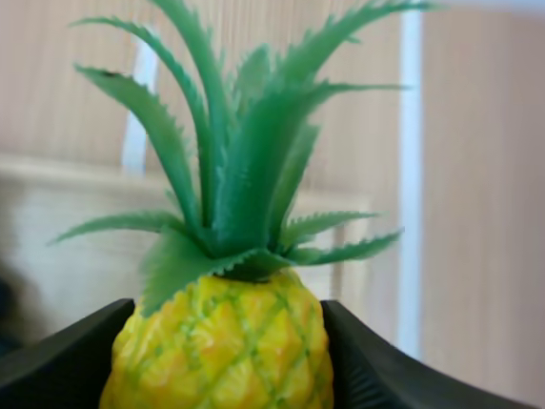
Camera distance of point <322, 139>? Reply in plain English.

I'd estimate 21.7 centimeters.

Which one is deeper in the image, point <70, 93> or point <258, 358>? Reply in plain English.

Point <70, 93> is farther.

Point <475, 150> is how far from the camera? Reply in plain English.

That's 22.7 centimeters.

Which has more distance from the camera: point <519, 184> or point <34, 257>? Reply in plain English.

Point <519, 184> is the farther one.

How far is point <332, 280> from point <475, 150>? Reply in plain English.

Roughly 12.3 centimeters in a straight line.

